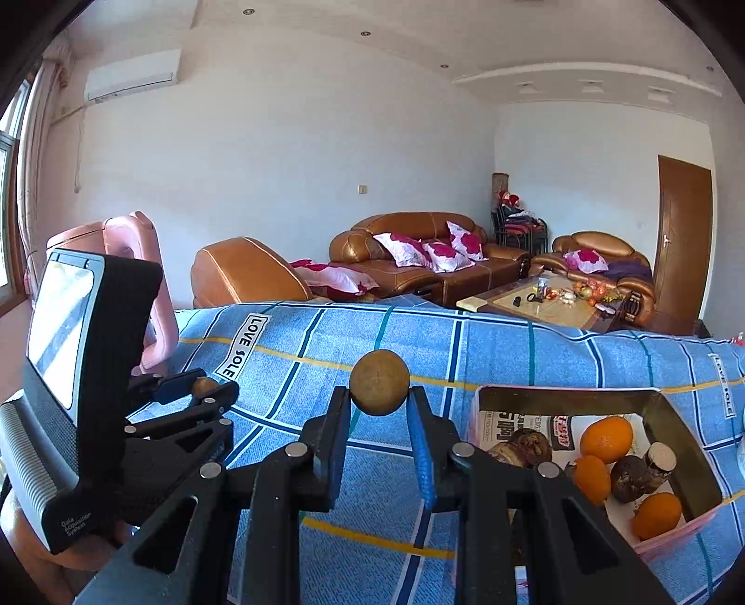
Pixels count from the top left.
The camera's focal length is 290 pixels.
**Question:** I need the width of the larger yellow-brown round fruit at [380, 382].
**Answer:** That'd be about 26 mm.

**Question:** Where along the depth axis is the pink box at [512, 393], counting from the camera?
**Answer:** I'd say 210 mm.

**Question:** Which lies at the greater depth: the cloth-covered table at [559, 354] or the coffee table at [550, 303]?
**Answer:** My answer is the coffee table.

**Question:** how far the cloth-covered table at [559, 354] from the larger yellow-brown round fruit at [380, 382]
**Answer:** Approximately 225 mm.

